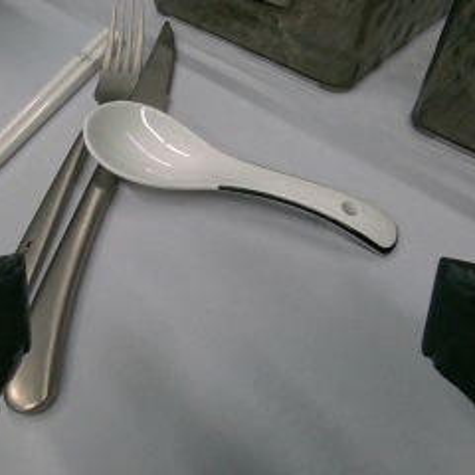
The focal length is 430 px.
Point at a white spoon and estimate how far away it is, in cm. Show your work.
Pixel: (145, 147)
Edge pixels: (86, 126), (394, 228)
Span in pixels = sqrt((394 - 86)^2 + (228 - 126)^2) = 324 px
Real span ≈ 13.4 cm
Distance from the camera = focal length * real span / span in pixels = 430 * 13.4 / 324 = 17.8 cm
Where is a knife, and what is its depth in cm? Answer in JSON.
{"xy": [32, 388], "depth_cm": 14.1}
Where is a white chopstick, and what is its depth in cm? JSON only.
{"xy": [82, 68], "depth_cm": 25.6}
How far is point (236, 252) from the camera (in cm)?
16.7
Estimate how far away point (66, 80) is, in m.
0.251
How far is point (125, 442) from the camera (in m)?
0.131
